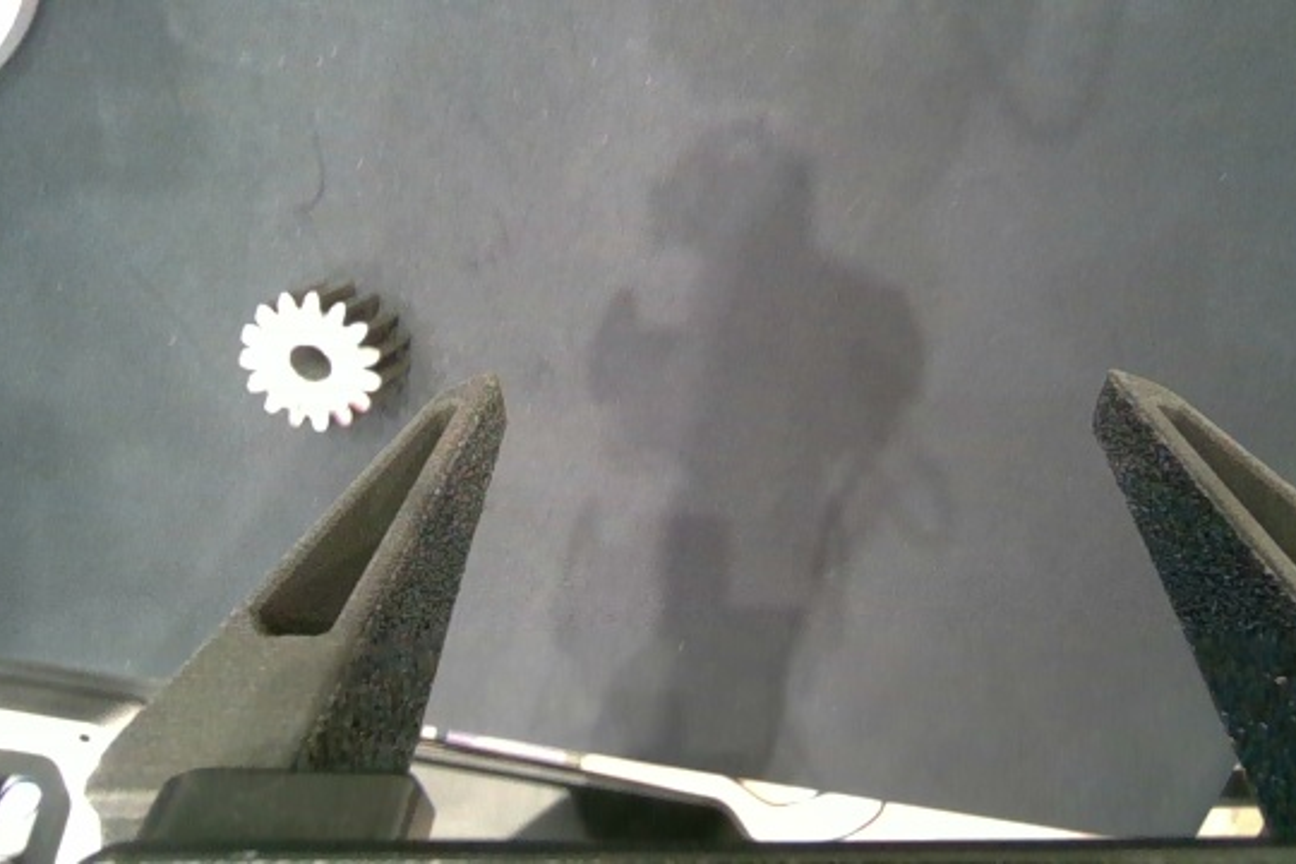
the gear how wide
Reply in plain English. Answer: The gear has a width of 2.2in.
In this picture, how far from the camera is the gear? Reply in plain English. Answer: The camera sees the gear at a depth of 11.0in.
